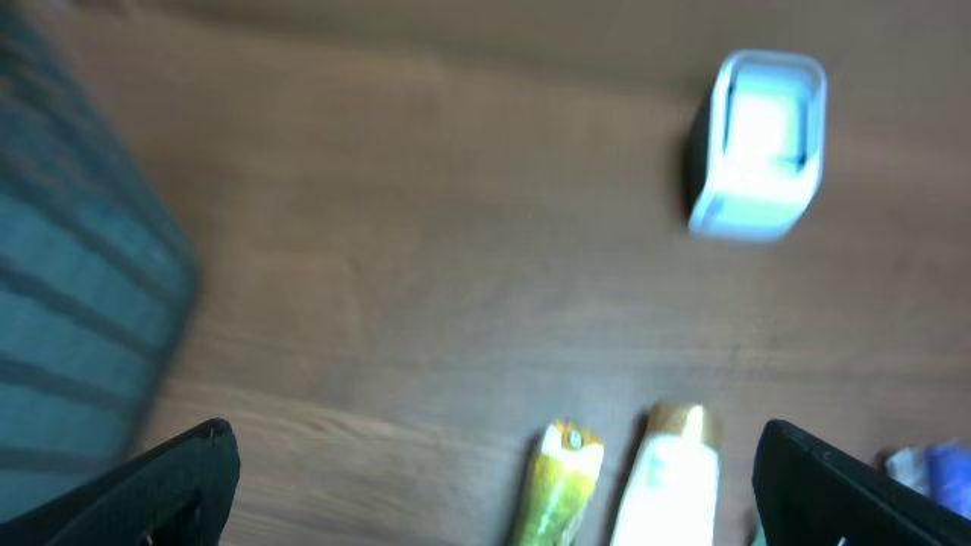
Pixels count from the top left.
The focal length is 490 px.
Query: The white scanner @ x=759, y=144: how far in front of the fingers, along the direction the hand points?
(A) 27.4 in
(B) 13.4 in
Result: (B)
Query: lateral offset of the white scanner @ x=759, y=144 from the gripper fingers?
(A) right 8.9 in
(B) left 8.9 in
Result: (A)
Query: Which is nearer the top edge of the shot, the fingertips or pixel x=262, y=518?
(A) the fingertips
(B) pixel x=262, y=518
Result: (A)
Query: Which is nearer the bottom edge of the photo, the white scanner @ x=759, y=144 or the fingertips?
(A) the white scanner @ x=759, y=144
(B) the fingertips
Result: (B)
